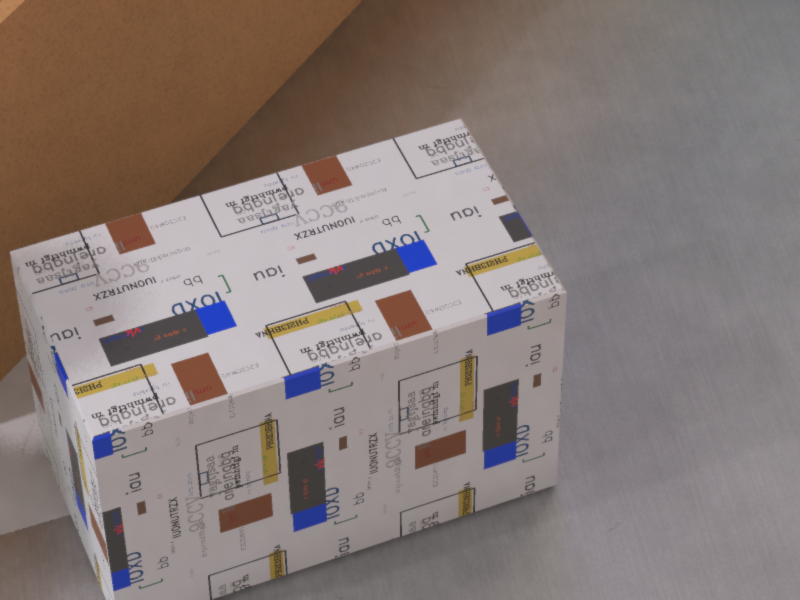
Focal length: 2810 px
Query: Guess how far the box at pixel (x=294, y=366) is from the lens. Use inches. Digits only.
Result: 27.3
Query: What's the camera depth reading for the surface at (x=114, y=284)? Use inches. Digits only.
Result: 28.0
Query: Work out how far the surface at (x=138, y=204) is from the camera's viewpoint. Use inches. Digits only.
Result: 32.5
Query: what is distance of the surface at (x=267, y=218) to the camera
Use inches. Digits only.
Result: 28.6
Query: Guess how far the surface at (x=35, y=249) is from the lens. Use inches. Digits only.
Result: 28.4
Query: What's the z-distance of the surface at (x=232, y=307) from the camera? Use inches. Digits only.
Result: 27.8
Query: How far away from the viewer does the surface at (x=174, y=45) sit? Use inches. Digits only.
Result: 31.7
